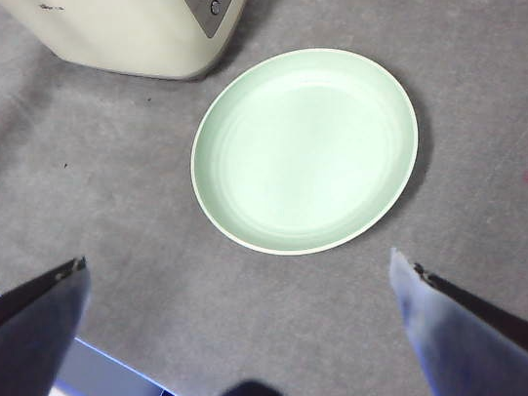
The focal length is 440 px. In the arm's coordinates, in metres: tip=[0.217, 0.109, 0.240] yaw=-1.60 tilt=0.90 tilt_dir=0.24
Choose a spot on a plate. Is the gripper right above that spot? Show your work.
Plate: at (305, 148)
Spot straight below the gripper: (339, 359)
Offset right in the image ~ -0.011 m
Offset up in the image ~ 0.175 m
Image right, in the arm's axes = (cos(yaw), sin(yaw)) = (cos(-1.60), sin(-1.60)) = (-0.029, -1.000)
Image up, in the arm's axes = (-sin(yaw), cos(yaw)) = (1.000, -0.029)
Move = offset right * image right + offset up * image up = -0.011 * (-0.029, -1.000) + 0.175 * (1.000, -0.029) = (0.175, 0.006) m
Goal = tip + move = (0.217, 0.109) + (0.175, 0.006) = (0.392, 0.115) m
Distance to move = sqrt(0.175**2 + 0.006**2) = 0.175 m
Lined up (within 0.02 m)? 0.175 >= 0.02, so no
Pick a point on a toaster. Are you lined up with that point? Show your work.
Toaster: at (149, 14)
Spot straight below the gripper: (339, 359)
Offset right in the image ~ -0.123 m
Offset up in the image ~ 0.270 m
Image right, in the arm's axes = (cos(yaw), sin(yaw)) = (cos(-1.60), sin(-1.60)) = (-0.029, -1.000)
Image up, in the arm's axes = (-sin(yaw), cos(yaw)) = (1.000, -0.029)
Move = offset right * image right + offset up * image up = -0.123 * (-0.029, -1.000) + 0.270 * (1.000, -0.029) = (0.274, 0.115) m
Goal = tip + move = (0.217, 0.109) + (0.274, 0.115) = (0.491, 0.224) m
Distance to move = sqrt(0.274**2 + 0.115**2) = 0.297 m
Lined up (within 0.02 m)? 0.297 >= 0.02, so no
